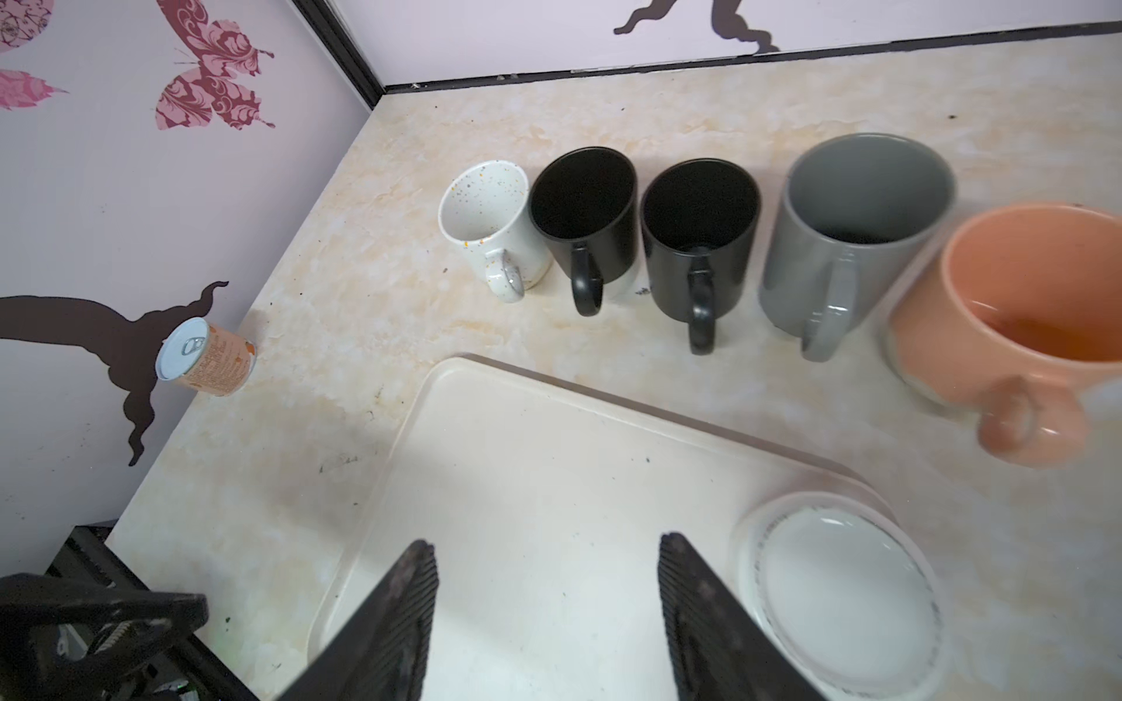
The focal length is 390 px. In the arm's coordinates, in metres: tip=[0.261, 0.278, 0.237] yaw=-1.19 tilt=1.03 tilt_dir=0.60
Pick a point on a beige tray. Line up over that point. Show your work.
Beige tray: at (543, 480)
Going straight down, the gripper lands at: (647, 566)
Gap right in the image ≈ -0.076 m
Gap up in the image ≈ 0.060 m
Image right, in the arm's axes = (cos(yaw), sin(yaw)) = (cos(-1.19), sin(-1.19)) = (0.372, -0.928)
Image up, in the arm's axes = (-sin(yaw), cos(yaw)) = (0.928, 0.372)
Move = gap right × image right + gap up × image up = -0.076 × (0.372, -0.928) + 0.060 × (0.928, 0.372) = (0.027, 0.093) m
Goal = tip + move = (0.261, 0.278) + (0.027, 0.093) = (0.288, 0.371) m
Length of the move = √(0.027² + 0.093²) = 0.097 m
Lined up before the move (within 0.02 m)? 0.097 ≥ 0.02, so no
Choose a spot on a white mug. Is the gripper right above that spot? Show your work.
White mug: at (481, 215)
Going straight down, the gripper lands at: (647, 566)
Gap right in the image ≈ -0.122 m
Gap up in the image ≈ 0.301 m
Image right, in the arm's axes = (cos(yaw), sin(yaw)) = (cos(-1.19), sin(-1.19)) = (0.372, -0.928)
Image up, in the arm's axes = (-sin(yaw), cos(yaw)) = (0.928, 0.372)
Move = gap right × image right + gap up × image up = -0.122 × (0.372, -0.928) + 0.301 × (0.928, 0.372) = (0.234, 0.225) m
Goal = tip + move = (0.261, 0.278) + (0.234, 0.225) = (0.495, 0.503) m
Length of the move = √(0.234² + 0.225²) = 0.325 m
Lined up (within 0.02 m)? 0.325 ≥ 0.02, so no
